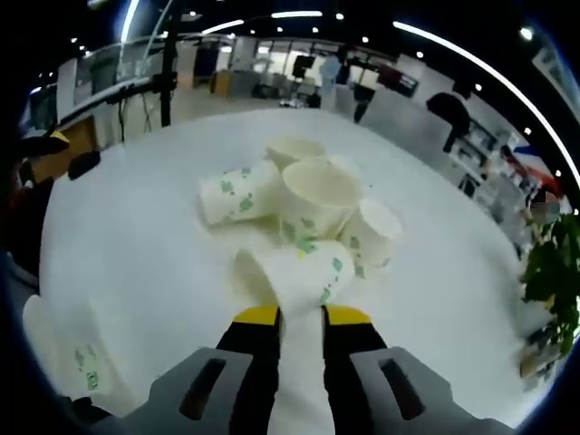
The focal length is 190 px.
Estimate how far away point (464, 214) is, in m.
0.476
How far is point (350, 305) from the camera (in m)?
0.178
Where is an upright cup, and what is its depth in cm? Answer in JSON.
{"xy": [317, 195], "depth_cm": 16.4}
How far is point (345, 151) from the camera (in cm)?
49.4
